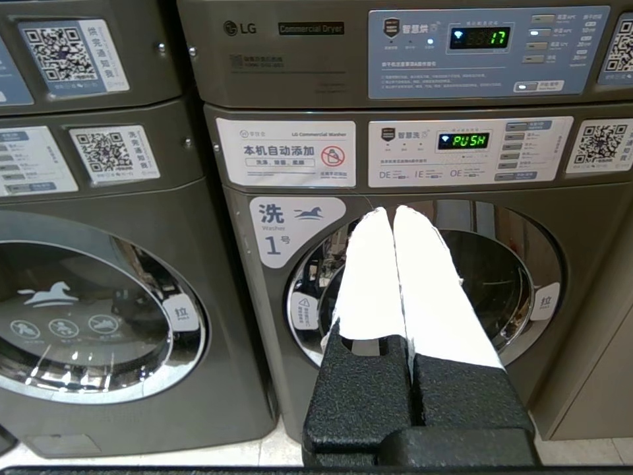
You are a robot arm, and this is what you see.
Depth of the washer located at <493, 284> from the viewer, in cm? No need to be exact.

Roughly 78 cm from the viewpoint.

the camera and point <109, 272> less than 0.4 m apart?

no

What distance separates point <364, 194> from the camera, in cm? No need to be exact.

64 cm.

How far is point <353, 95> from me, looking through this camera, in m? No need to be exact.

The camera is 0.54 m from point <353, 95>.

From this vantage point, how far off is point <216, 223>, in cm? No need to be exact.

76 cm or so.

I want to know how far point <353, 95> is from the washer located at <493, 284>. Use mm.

Straight line: 461 mm.

